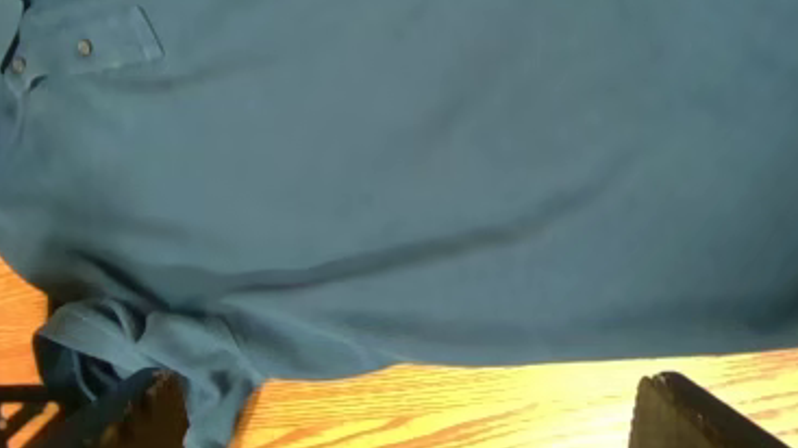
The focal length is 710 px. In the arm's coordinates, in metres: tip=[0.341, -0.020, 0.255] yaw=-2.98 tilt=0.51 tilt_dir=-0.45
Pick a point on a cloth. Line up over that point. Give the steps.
Cloth: at (488, 64)
Going straight down, the gripper lands at: (643, 151)
Gap right in the picture ≈ -0.078 m
Gap up in the picture ≈ 0.040 m
Picture right, in the arm's axes = (cos(yaw), sin(yaw)) = (cos(-2.98), sin(-2.98)) = (-0.987, -0.161)
Picture up, in the arm's axes = (-sin(yaw), cos(yaw)) = (0.161, -0.987)
Move = gap right * picture right + gap up * picture up = -0.078 * (-0.987, -0.161) + 0.040 * (0.161, -0.987) = (0.083, -0.027) m
New position = tip + move = (0.341, -0.020) + (0.083, -0.027) = (0.424, -0.047) m
Length of the move = sqrt(0.083^2 + (-0.027)^2) = 0.087 m
Lined up before moving (within 0.02 m)? 0.087 >= 0.02, so no
